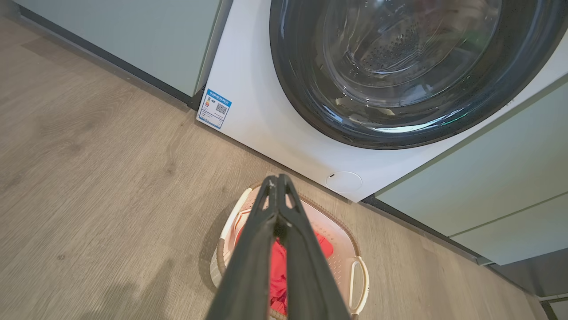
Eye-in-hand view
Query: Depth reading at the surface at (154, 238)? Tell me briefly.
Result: Somewhere near 43.6 cm.
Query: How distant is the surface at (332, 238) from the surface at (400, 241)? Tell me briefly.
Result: Approximately 46.5 cm.
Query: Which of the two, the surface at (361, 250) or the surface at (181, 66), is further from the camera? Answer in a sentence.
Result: The farther one is the surface at (361, 250).
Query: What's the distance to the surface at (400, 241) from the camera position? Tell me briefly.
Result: 82.3 cm.
